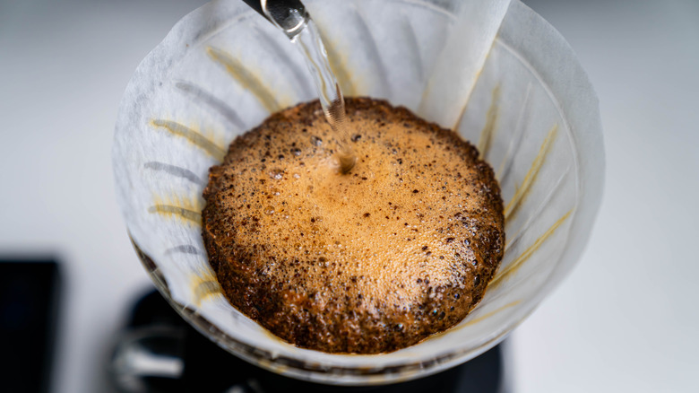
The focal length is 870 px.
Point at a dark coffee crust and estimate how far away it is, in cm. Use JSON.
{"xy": [326, 273], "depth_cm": 19.7}
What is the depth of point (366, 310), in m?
0.19
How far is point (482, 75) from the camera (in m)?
0.22
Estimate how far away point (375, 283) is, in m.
0.20
